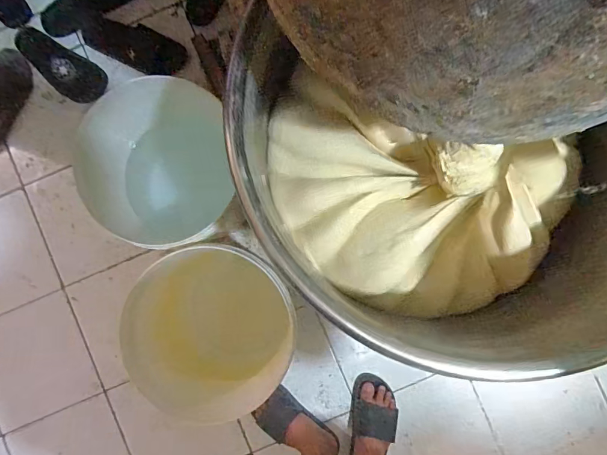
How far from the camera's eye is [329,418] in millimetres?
1031

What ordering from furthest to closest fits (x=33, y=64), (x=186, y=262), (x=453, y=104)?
(x=33, y=64)
(x=186, y=262)
(x=453, y=104)

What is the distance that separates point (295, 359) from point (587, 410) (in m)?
0.775

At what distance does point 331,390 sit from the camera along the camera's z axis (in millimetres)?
1039

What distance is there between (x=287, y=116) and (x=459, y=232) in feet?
0.927

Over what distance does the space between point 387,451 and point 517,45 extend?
108.5 centimetres

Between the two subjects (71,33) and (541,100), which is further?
(71,33)

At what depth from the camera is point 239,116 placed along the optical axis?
0.382m

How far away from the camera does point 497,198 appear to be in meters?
0.535

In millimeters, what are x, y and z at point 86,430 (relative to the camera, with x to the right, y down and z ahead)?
(-584, 547, 1053)

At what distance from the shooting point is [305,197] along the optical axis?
548 mm

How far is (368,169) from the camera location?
53.7 centimetres

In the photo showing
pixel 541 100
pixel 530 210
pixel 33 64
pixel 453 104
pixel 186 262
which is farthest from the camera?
pixel 33 64

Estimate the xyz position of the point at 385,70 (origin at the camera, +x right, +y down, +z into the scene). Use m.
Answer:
(0.050, -0.096, 0.246)

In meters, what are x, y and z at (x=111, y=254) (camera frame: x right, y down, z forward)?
(-0.495, 0.070, 1.017)

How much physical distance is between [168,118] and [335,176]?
541mm

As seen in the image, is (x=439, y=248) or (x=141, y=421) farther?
(x=141, y=421)

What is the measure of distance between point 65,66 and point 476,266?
101.1 cm

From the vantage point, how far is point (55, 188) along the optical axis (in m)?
0.992

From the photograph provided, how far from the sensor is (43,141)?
0.993m

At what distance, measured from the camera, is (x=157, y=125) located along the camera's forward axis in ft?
2.920

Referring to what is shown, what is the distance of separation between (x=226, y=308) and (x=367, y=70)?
77.8 centimetres

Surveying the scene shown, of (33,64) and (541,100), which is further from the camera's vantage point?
(33,64)
